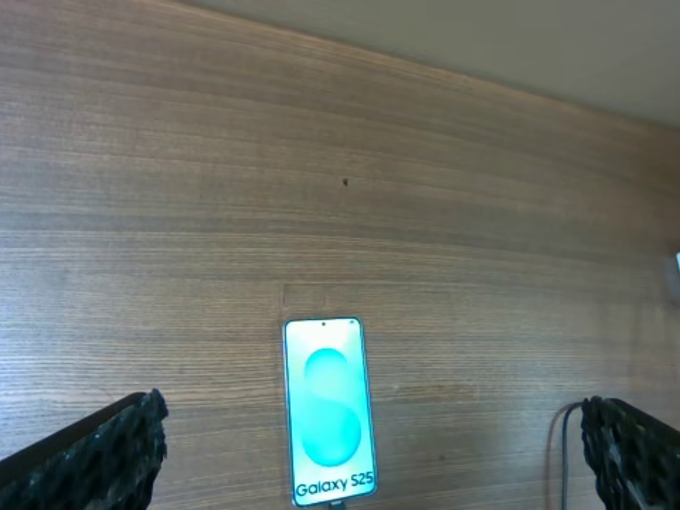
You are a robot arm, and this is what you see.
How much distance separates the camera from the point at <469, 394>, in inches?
16.8
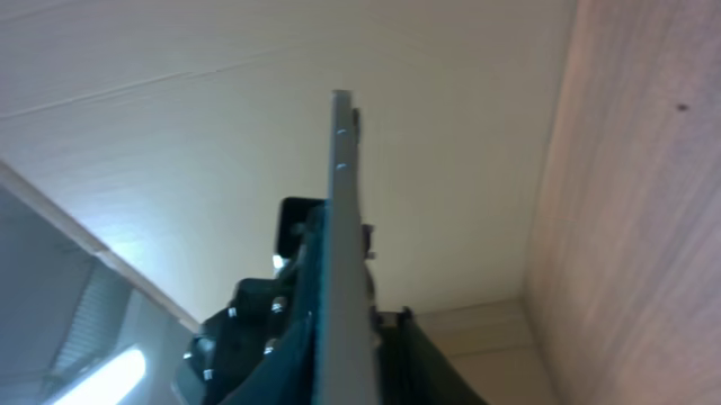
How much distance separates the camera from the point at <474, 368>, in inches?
31.7
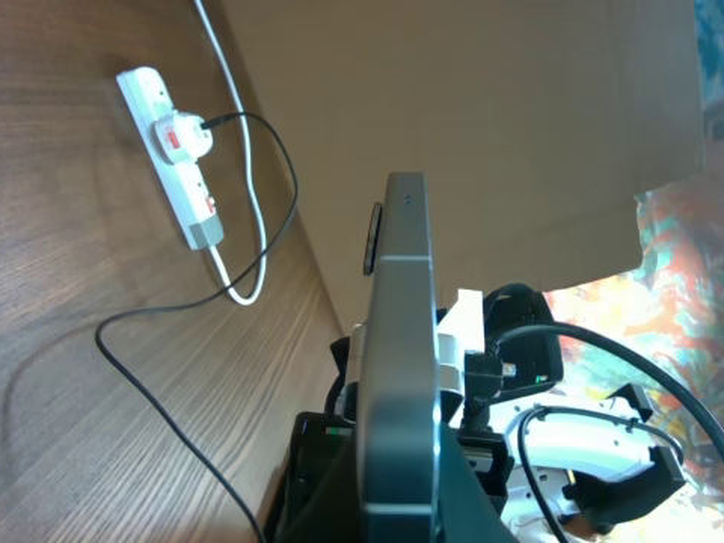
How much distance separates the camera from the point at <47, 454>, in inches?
13.8
